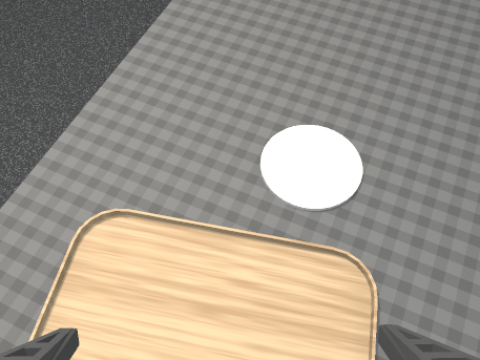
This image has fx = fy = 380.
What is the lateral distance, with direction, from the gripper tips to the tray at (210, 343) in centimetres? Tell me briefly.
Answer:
For the tray: 1.5 cm left.
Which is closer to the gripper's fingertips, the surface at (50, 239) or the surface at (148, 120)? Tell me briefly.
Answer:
The surface at (50, 239) is closer.
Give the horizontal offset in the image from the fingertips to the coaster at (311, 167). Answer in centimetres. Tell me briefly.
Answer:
Something like 8.4 cm right.
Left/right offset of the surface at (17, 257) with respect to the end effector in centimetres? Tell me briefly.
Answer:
Roughly 19.4 cm left.
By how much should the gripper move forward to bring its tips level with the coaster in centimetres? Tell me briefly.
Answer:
About 28.0 cm.
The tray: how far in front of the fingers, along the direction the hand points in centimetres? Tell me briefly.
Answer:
16.5 cm ahead.
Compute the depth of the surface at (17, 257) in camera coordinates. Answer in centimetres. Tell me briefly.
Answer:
Depth: 35.0 cm.
